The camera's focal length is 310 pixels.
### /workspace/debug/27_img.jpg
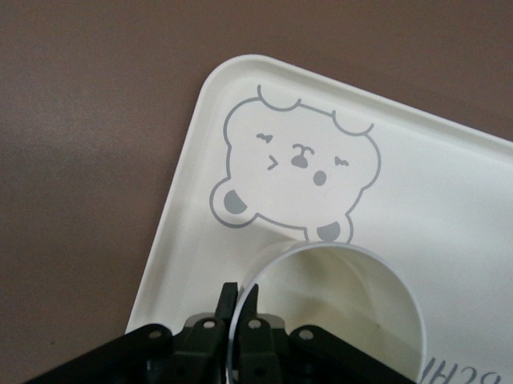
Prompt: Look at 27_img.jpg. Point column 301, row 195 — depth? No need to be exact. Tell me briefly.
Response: Close to 196 mm.

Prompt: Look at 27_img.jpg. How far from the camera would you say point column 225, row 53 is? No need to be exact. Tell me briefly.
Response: That's 196 mm.

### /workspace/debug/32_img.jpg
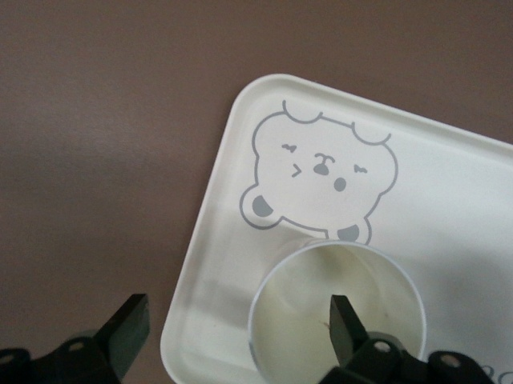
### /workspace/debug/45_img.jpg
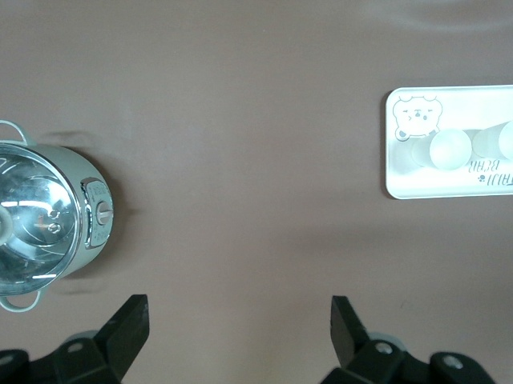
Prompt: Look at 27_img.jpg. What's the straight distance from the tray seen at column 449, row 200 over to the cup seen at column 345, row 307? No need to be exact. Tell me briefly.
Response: Roughly 101 mm in a straight line.

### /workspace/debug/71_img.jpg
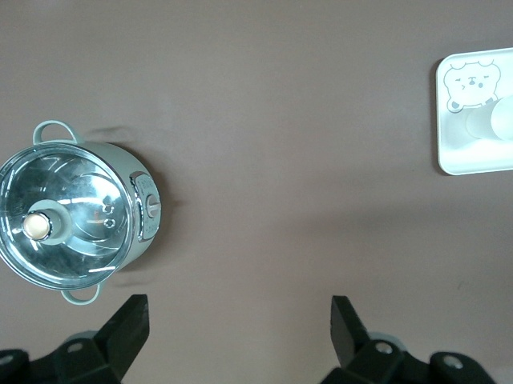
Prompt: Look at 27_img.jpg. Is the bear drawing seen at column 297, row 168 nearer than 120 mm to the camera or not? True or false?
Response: False

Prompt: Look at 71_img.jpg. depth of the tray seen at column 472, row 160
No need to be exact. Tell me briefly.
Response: About 590 mm.

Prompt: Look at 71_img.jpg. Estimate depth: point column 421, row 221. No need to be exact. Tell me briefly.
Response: Looks like 611 mm.

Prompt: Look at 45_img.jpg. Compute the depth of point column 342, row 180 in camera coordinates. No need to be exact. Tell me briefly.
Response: About 630 mm.

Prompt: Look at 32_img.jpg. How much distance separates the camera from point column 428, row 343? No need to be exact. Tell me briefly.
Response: Roughly 215 mm from the viewpoint.

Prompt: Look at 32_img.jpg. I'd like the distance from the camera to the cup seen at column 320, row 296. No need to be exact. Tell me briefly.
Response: Close to 213 mm.

